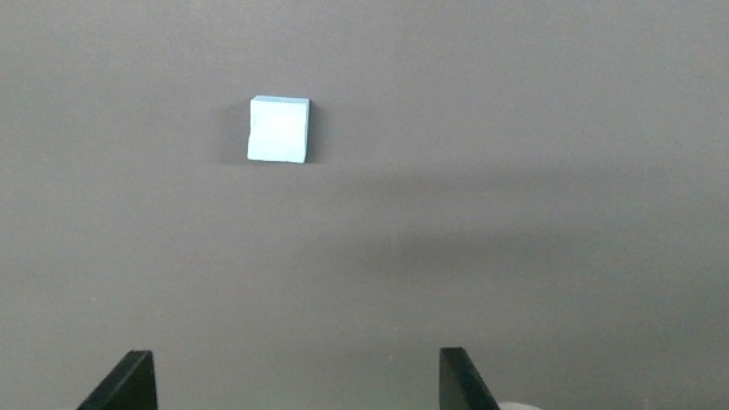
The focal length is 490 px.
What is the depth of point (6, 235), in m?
0.587
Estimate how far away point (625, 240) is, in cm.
59.6
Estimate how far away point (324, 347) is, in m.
0.632
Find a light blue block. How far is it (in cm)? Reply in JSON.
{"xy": [278, 130], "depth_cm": 50.2}
